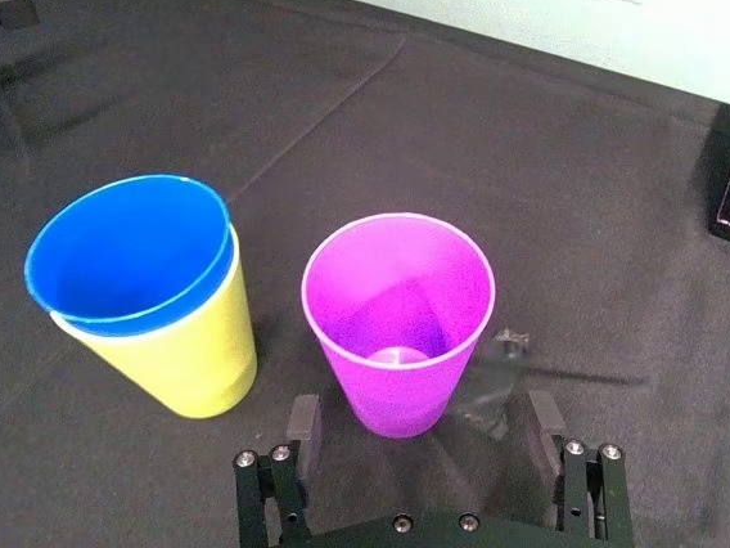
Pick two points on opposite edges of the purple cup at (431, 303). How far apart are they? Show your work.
Real span: about 6.0 cm
Edges: (328, 357), (491, 273)
Apparent span = sqrt((491 - 328)^2 + (357 - 273)^2) = 183 px
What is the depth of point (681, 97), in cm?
38.8
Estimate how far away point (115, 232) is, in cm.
18.9
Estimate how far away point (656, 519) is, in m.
0.196
